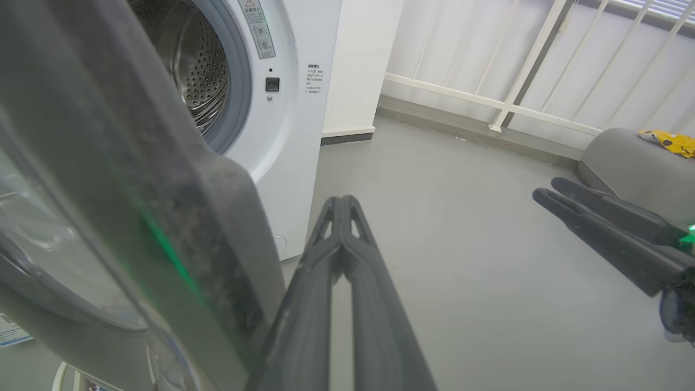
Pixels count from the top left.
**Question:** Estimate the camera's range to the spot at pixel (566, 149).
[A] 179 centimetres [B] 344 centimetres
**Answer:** A

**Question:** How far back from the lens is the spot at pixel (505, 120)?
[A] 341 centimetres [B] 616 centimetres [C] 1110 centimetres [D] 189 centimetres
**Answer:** D

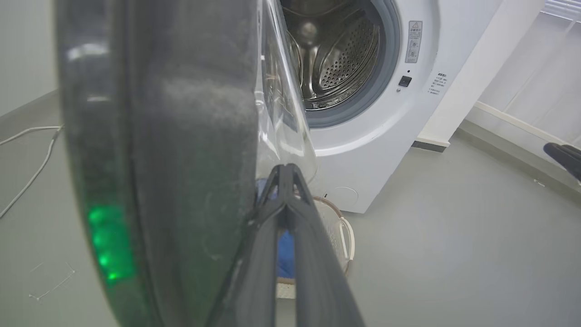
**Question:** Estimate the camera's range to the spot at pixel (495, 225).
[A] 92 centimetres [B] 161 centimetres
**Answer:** A

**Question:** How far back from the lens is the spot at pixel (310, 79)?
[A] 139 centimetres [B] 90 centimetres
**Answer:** B

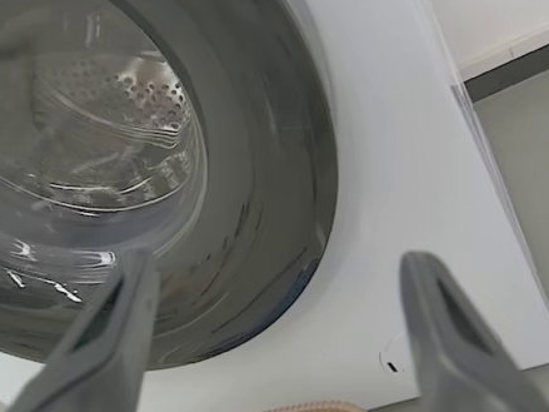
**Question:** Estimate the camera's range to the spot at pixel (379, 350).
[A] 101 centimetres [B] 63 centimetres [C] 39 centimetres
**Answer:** B

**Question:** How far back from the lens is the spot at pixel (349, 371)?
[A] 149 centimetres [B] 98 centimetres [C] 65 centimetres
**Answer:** C

